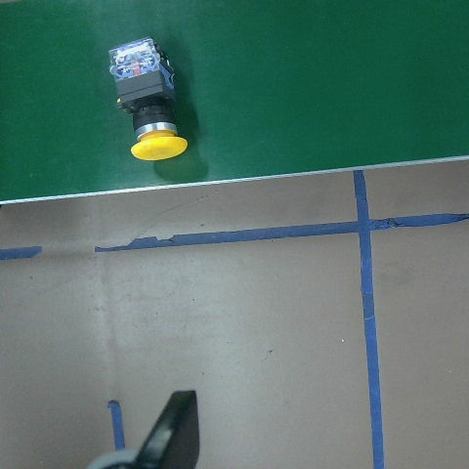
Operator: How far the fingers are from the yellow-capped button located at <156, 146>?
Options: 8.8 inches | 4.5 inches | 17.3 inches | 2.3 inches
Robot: 8.8 inches
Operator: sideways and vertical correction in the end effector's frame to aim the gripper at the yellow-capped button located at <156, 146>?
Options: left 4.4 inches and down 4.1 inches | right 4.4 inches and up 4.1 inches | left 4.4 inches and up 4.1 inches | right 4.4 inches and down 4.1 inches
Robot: left 4.4 inches and up 4.1 inches
